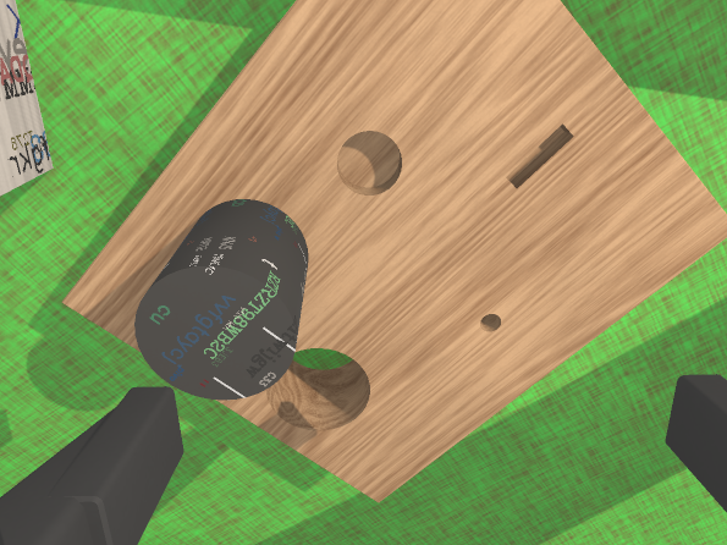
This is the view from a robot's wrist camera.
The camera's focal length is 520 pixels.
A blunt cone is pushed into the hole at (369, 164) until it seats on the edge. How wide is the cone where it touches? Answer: 0.8 inches
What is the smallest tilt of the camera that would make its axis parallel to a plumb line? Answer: 26°
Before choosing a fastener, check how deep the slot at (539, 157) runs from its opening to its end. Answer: 0.3 inches
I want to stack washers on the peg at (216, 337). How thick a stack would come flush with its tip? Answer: 1.9 inches
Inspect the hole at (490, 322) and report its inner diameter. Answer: 0.3 inches
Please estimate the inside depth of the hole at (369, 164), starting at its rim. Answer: 0.3 inches
